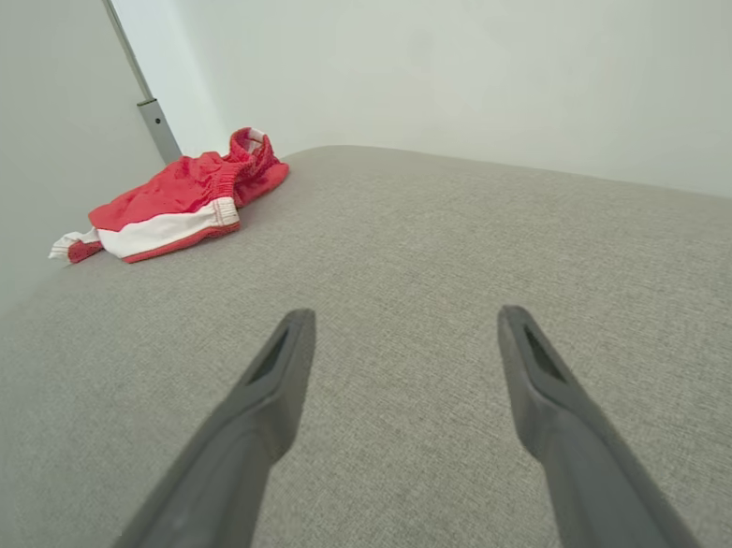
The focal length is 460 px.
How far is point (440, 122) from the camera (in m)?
0.68
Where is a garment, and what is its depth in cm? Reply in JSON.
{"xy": [178, 211], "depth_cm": 42.6}
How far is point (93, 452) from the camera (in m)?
0.27
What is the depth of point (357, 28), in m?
0.68
